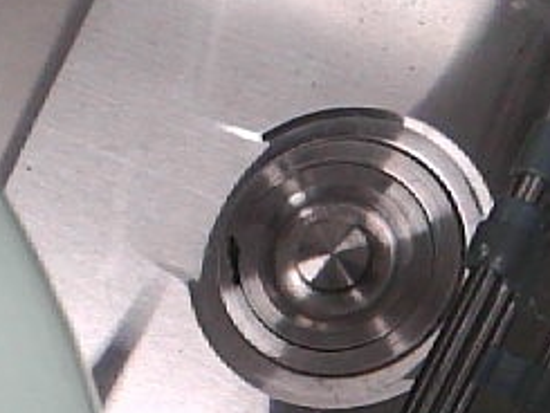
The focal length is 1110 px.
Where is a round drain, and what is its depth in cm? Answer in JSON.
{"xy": [333, 270], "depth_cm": 50.6}
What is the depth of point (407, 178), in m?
0.501
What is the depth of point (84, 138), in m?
0.550
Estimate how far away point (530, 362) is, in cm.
36.3
